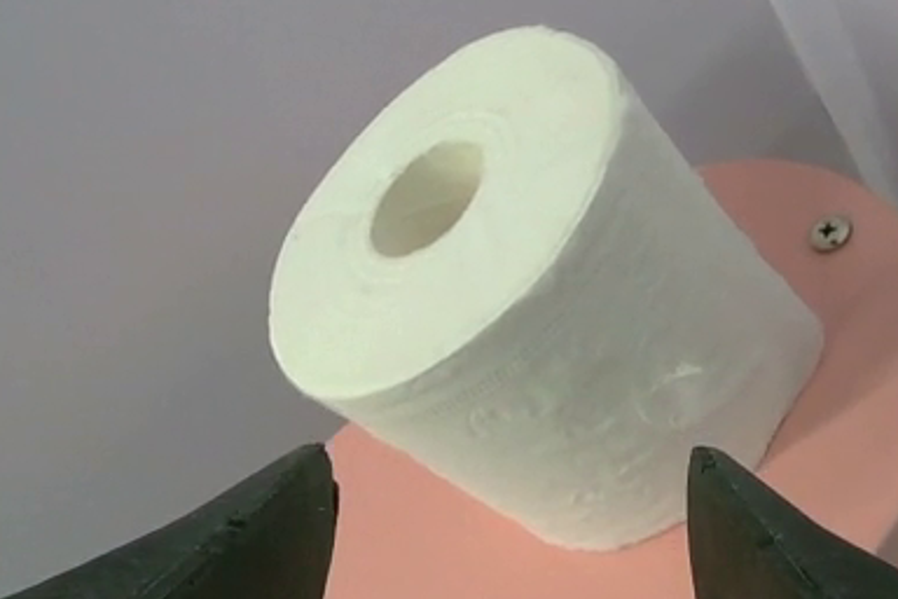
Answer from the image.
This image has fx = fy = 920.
The camera is separated from the roll by 19 centimetres.
